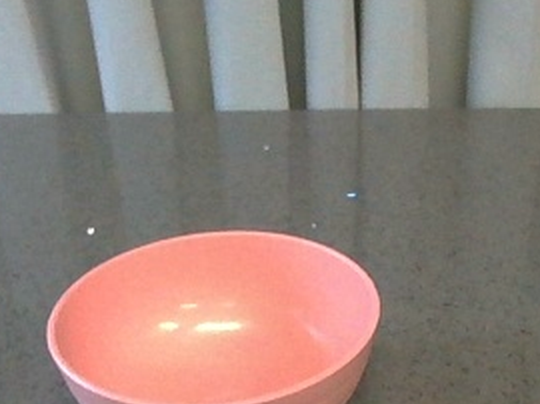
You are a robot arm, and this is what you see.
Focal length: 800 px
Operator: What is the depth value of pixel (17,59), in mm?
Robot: 724 mm.
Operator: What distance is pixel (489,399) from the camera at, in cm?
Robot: 34 cm.
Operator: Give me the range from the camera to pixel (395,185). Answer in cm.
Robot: 56 cm.
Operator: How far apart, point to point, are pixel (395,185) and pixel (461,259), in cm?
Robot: 12 cm.
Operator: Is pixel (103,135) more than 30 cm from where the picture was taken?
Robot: Yep.
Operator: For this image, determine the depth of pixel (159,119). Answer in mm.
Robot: 709 mm.
